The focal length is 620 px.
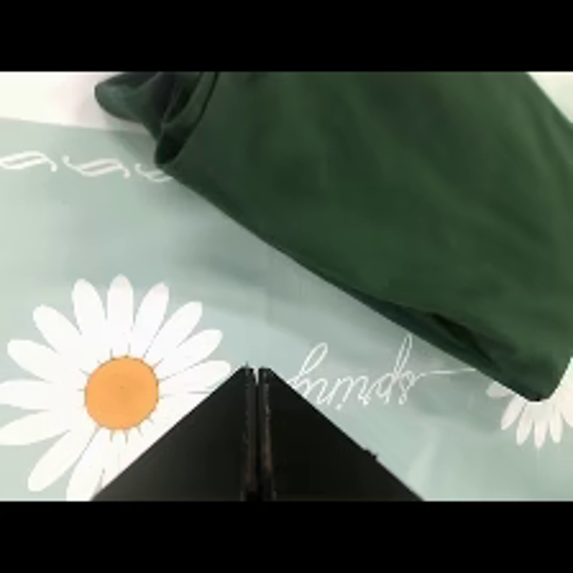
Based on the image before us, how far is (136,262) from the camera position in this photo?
316 millimetres

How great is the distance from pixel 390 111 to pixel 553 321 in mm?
193

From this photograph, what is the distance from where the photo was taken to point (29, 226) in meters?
0.292

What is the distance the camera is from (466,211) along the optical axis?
0.409 metres

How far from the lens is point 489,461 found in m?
0.436

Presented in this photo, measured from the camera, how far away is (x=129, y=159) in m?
0.312

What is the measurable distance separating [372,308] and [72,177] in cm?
19.2

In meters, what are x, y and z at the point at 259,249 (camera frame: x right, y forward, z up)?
(-0.004, 0.347, 0.027)

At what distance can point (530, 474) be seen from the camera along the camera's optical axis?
45.6cm

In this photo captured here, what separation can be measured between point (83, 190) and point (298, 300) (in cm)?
13.4

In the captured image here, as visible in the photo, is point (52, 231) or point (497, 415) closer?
point (52, 231)

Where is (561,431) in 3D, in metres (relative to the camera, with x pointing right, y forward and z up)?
(0.224, 0.468, -0.103)

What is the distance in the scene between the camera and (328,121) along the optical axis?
1.178ft

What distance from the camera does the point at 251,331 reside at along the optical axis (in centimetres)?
34.7

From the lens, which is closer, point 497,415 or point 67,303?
point 67,303

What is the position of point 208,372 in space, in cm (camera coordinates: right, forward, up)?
(-3.2, 33.6, -4.1)

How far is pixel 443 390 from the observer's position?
1.355ft

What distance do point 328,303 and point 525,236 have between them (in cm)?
16.3

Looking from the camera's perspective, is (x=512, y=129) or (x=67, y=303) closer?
(x=67, y=303)

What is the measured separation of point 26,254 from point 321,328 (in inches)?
6.66

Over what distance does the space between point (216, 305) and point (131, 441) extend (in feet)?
0.275
